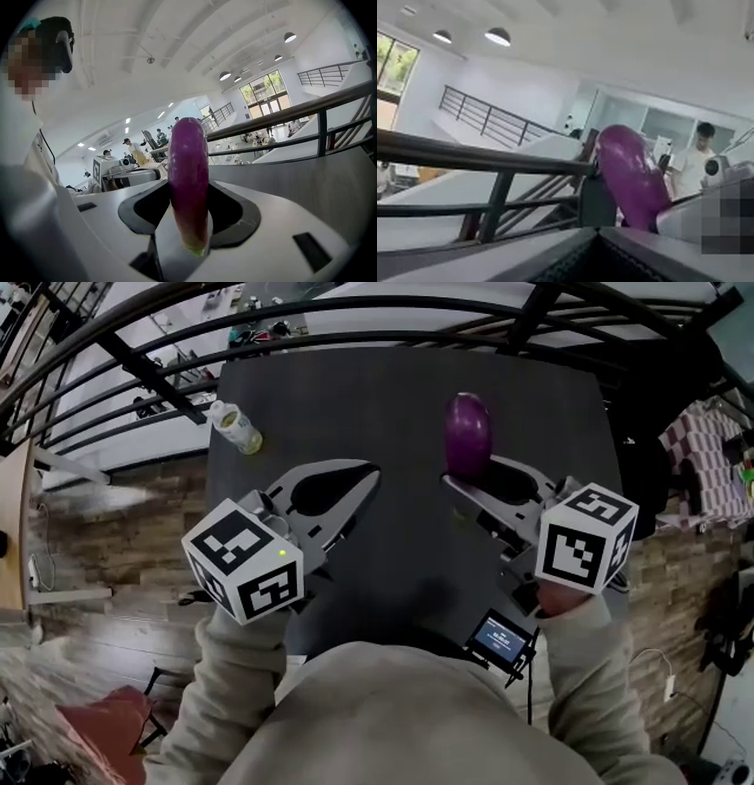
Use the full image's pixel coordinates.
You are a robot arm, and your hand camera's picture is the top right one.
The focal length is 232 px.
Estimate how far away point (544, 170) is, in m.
1.041
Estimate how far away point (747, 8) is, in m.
2.502
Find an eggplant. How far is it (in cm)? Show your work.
Position in the image: (631, 174)
Edges: (609, 190), (655, 167)
Apparent size = sqrt((655 - 609)**2 + (190 - 167)**2) = 51 px
Actual size ~ 4.0 cm
Depth = focal length * actual size / apparent size = 232 * 4.0 / 51 = 18.2 cm
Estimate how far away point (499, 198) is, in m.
0.857
